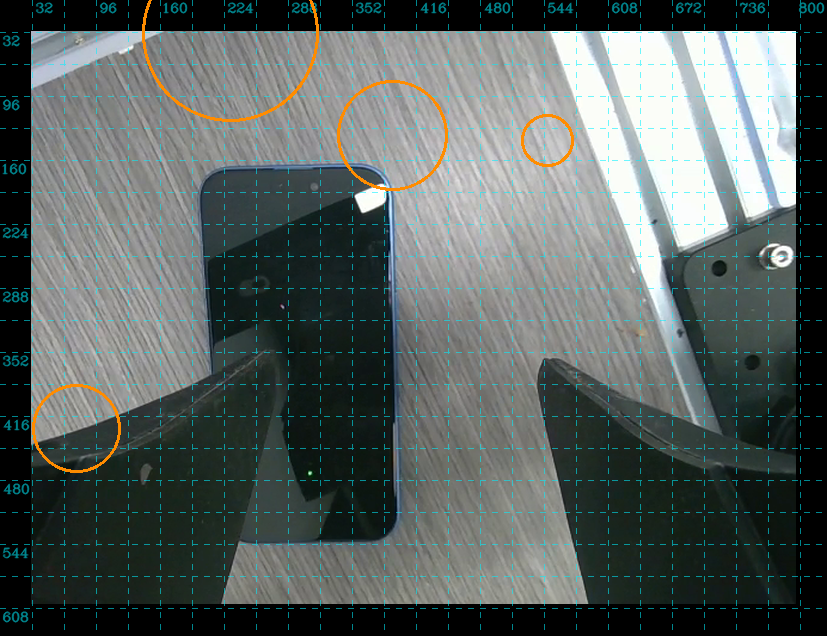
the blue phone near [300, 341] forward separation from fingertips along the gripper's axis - 1.1in.
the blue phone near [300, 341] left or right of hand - Left.
